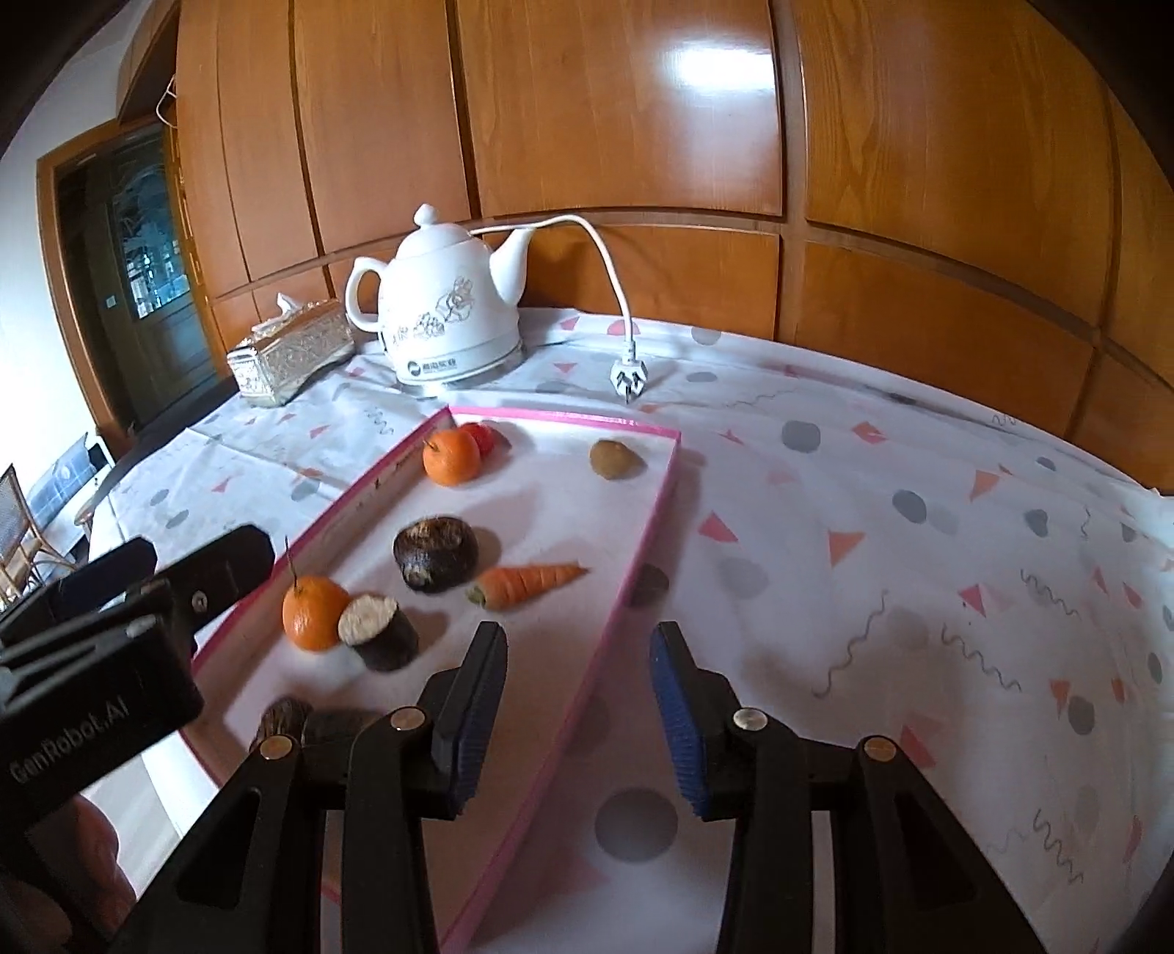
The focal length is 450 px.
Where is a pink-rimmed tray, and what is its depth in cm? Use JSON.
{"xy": [536, 505], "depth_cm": 28.1}
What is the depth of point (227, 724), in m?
0.17
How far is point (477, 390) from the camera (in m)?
0.41
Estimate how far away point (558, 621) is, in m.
0.21
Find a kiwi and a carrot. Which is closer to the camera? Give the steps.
Kiwi: at (613, 459), depth ≈ 28.2 cm
Carrot: at (499, 588), depth ≈ 20.9 cm
Depths: 20.9 < 28.2
Closer to the camera: carrot
